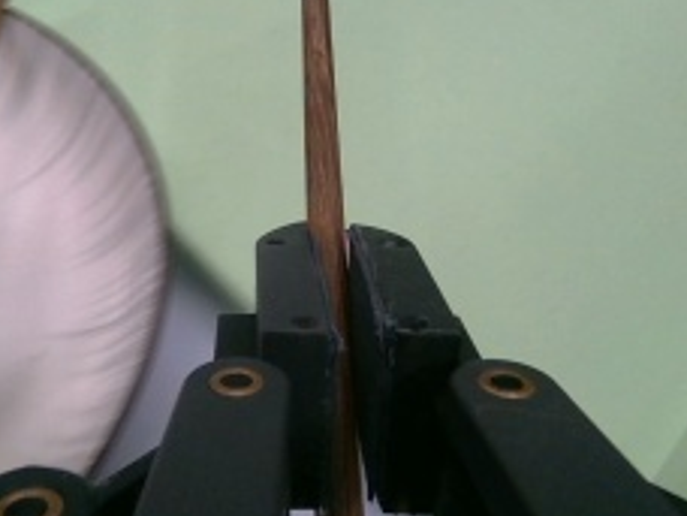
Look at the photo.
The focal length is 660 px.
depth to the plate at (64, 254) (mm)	152
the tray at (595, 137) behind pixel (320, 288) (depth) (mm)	150
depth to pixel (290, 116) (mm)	209
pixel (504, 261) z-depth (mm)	199
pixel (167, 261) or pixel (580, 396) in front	pixel (167, 261)
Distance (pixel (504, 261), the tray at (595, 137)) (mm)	71
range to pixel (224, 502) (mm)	55
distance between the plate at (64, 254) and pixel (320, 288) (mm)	90
